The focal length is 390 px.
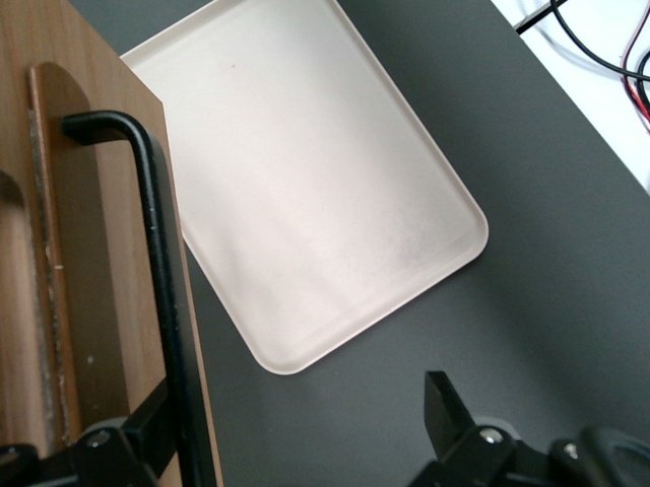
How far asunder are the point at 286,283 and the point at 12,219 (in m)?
0.286

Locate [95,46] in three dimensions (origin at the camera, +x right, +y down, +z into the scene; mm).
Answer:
(-111, -94, 184)

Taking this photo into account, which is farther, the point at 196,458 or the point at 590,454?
the point at 196,458

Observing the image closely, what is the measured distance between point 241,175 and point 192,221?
0.071m

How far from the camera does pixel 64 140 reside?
14.5 centimetres

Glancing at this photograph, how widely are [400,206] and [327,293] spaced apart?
0.386 ft

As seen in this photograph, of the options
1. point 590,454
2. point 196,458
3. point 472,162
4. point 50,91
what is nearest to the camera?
point 590,454

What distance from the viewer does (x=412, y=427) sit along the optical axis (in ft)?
1.254

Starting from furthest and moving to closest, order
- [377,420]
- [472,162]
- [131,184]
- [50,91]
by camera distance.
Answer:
[472,162], [377,420], [131,184], [50,91]

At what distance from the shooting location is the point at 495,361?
0.388 m

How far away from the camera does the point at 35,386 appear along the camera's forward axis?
0.390 ft

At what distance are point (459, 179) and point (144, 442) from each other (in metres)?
0.370

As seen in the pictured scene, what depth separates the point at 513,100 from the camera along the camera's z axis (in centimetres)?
41.6

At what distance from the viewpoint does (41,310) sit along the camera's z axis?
12.4cm

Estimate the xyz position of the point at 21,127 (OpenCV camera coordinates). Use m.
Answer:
(-0.103, -0.039, 0.130)

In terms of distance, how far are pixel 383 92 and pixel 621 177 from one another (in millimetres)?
265

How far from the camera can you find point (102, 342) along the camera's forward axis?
0.143 metres

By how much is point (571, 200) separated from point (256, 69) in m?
0.362

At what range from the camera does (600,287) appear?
39.4cm

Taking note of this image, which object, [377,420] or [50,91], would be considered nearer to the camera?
[50,91]

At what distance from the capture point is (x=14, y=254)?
0.407 ft

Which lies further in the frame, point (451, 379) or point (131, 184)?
point (451, 379)

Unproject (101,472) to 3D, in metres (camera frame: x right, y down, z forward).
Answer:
(-0.047, 0.047, 0.080)
